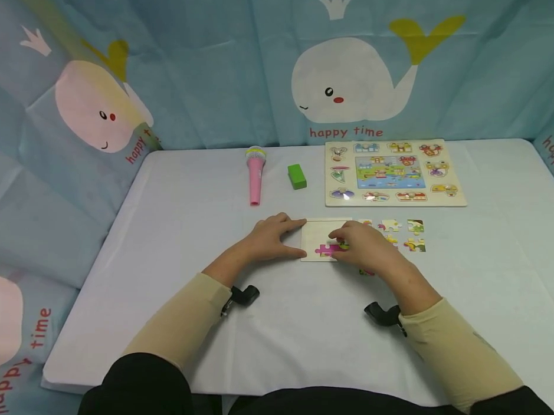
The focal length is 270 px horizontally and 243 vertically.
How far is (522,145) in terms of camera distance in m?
0.639

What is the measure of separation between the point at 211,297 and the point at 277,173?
373 mm

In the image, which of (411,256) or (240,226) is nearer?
(411,256)

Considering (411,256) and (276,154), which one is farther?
(276,154)

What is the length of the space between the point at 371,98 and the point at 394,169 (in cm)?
19.0

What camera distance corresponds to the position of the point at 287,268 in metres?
0.545

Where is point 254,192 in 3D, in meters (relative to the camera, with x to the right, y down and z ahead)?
(-0.052, -0.038, 0.648)

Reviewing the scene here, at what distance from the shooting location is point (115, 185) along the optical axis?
0.691m

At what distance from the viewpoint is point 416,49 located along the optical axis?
0.488 m

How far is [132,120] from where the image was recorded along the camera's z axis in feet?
2.428

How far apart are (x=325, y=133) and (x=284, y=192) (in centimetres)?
20.9

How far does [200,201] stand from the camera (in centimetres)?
67.9

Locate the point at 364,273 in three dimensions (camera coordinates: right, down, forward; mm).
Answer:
(166, 140, 512)

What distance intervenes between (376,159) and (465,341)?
46.4 centimetres

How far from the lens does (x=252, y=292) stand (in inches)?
19.90

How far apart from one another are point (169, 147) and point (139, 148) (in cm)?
7.6

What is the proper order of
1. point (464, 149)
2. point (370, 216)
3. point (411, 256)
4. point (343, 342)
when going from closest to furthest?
point (343, 342) → point (411, 256) → point (370, 216) → point (464, 149)

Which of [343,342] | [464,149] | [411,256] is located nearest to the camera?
[343,342]

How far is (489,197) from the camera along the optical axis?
56.6 cm

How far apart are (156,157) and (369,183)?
0.583 m

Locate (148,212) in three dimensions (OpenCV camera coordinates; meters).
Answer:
(-0.312, 0.013, 0.686)

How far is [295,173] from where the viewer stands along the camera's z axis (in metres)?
0.648

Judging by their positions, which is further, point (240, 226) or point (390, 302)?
point (240, 226)
